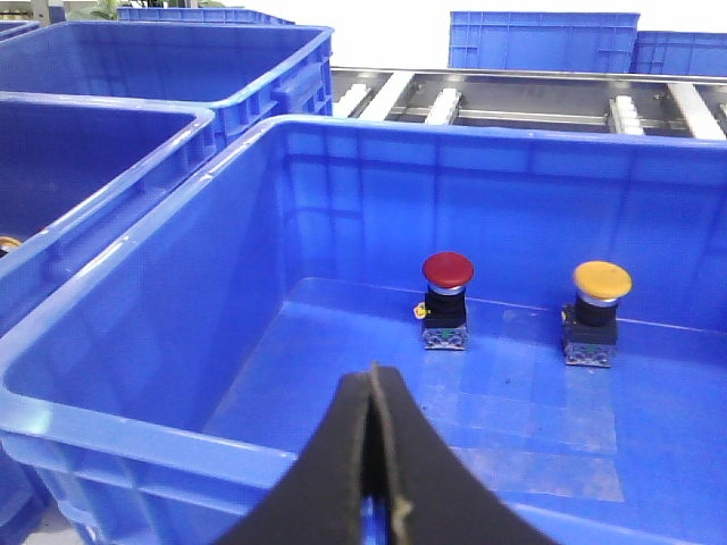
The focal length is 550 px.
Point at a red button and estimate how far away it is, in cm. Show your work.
Pixel: (448, 269)
Opposite edges: (423, 269), (473, 269)
Apparent span = 473 - 423 = 50 px
Actual span ≈ 3.6 cm
Depth = focal length × actual span / apparent span = 550 × 3.6 / 50 = 39.6 cm
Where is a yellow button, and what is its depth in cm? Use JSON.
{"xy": [599, 278], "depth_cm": 38.5}
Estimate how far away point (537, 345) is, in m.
0.438
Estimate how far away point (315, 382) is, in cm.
42.0
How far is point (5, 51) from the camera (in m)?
0.760
